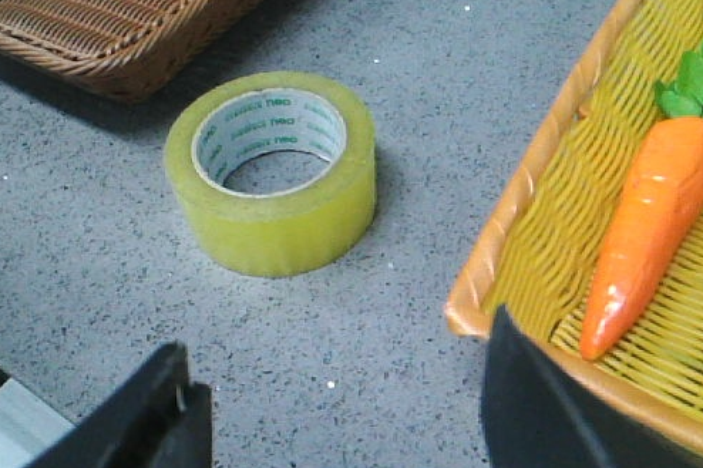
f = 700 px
(1) If the camera turned away from the toy carrot by mistake, from which edge of the view would the toy carrot leave, left or right?
Solution: Right
(2) Suppose a tracker confused the two and placed the toy carrot at the tape's location. In the image, is its error toward the right or left?
Solution: Left
